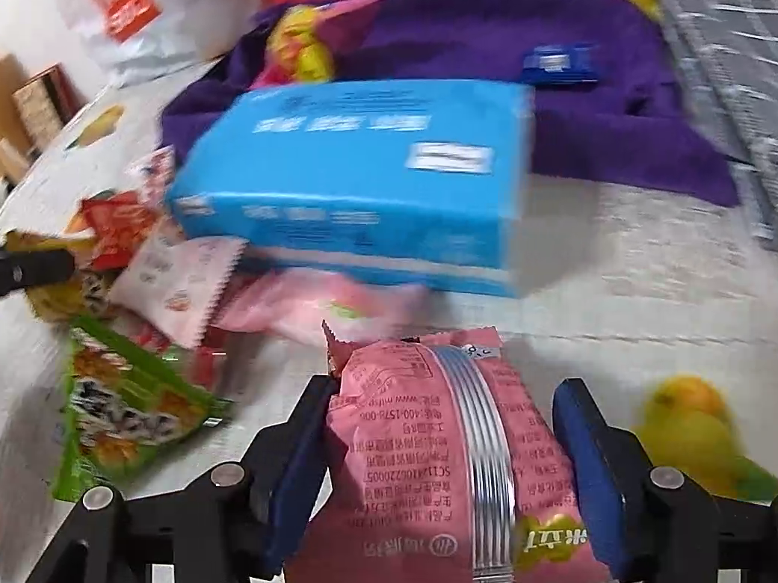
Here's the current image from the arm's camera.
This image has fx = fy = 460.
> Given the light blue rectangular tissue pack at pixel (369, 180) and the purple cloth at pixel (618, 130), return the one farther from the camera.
purple cloth
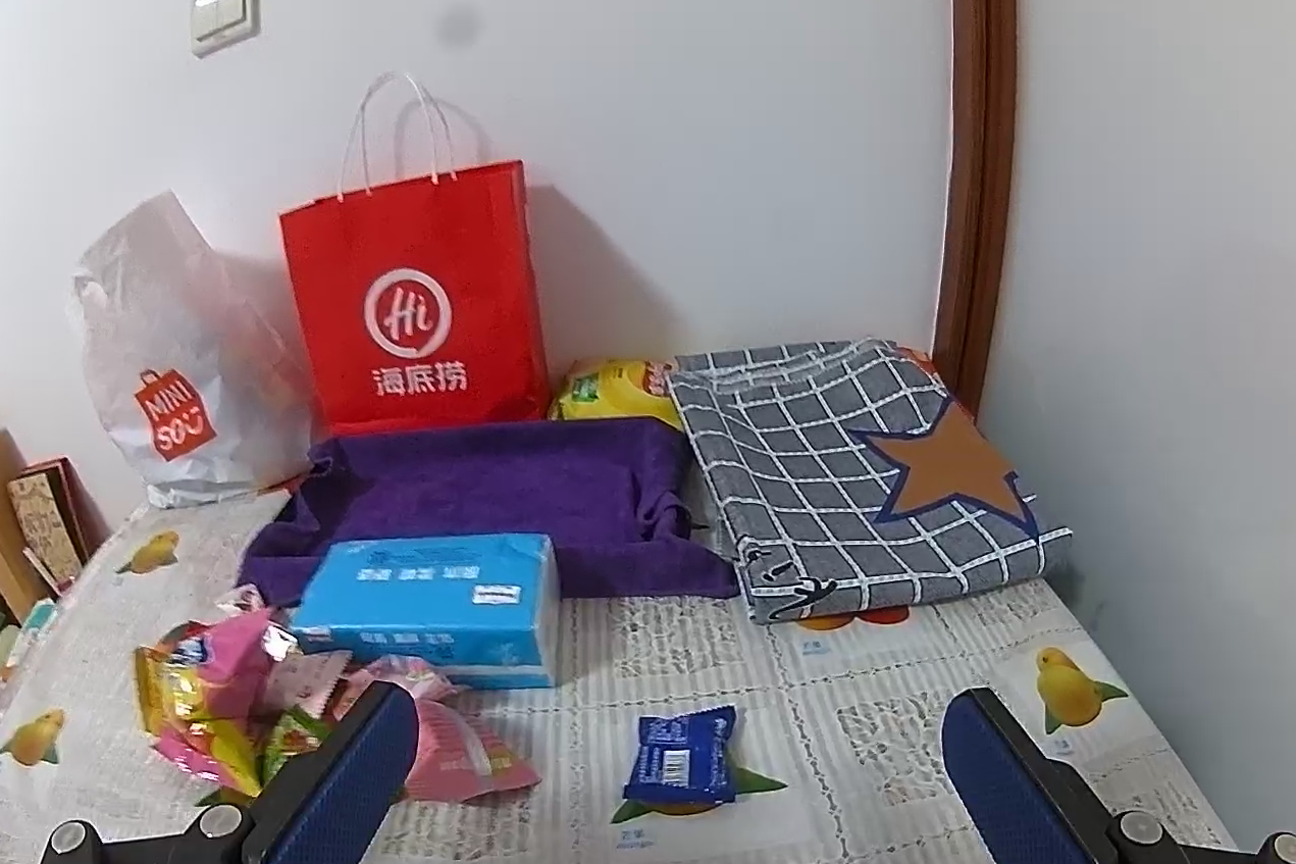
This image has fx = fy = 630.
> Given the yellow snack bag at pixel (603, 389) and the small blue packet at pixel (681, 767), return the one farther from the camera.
yellow snack bag
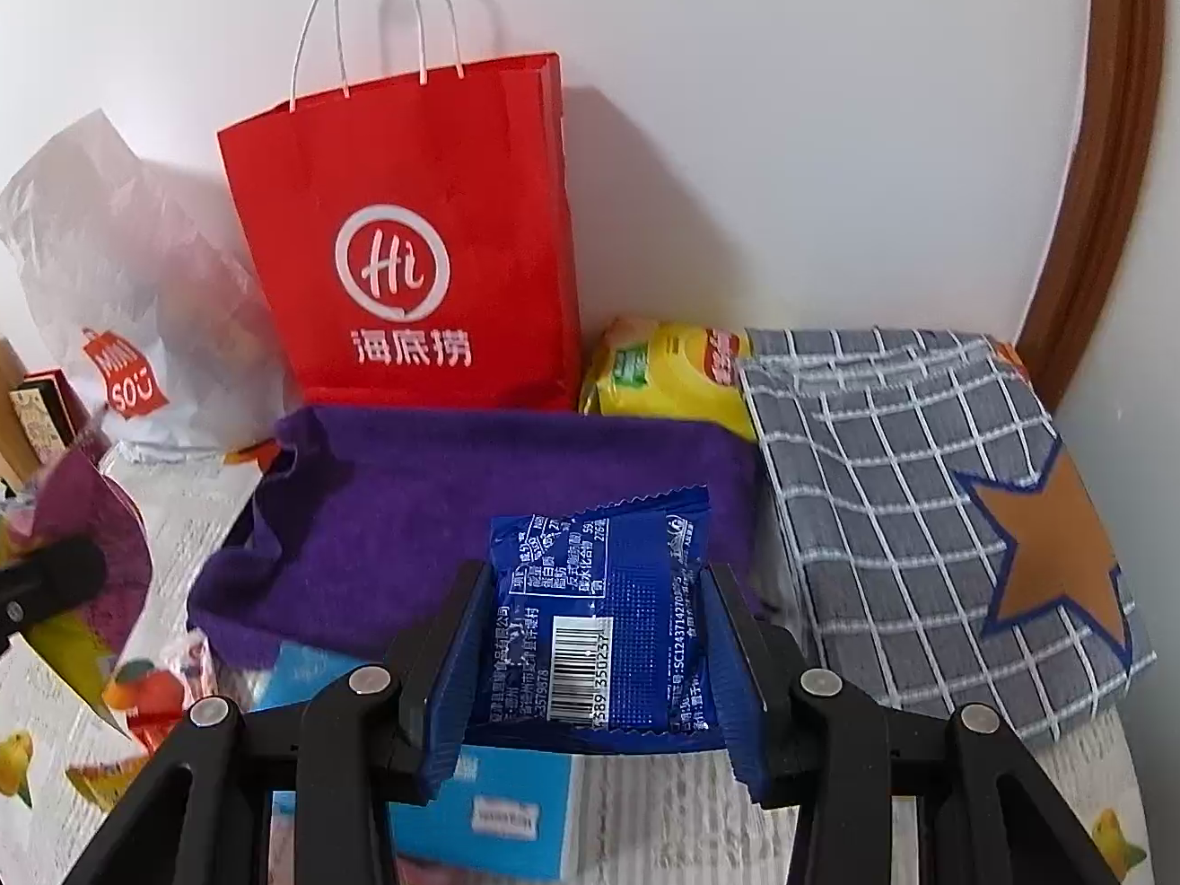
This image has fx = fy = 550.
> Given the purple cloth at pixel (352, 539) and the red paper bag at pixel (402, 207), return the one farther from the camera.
purple cloth
